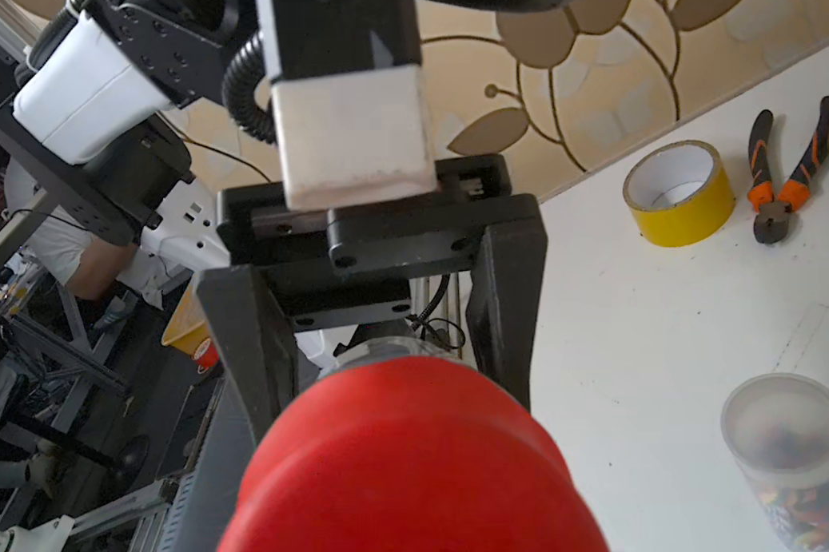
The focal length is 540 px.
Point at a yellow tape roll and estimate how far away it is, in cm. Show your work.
Location: (661, 184)
Edges: (658, 149), (702, 238)
Apparent size = √((702 − 658)² + (238 − 149)²) = 99 px
Actual size ≈ 10.1 cm
Depth = focal length × actual size ÷ apparent size = 540 × 10.1 ÷ 99 = 55.1 cm
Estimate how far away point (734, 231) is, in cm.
49.5
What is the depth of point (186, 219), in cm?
46.3
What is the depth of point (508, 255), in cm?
16.6
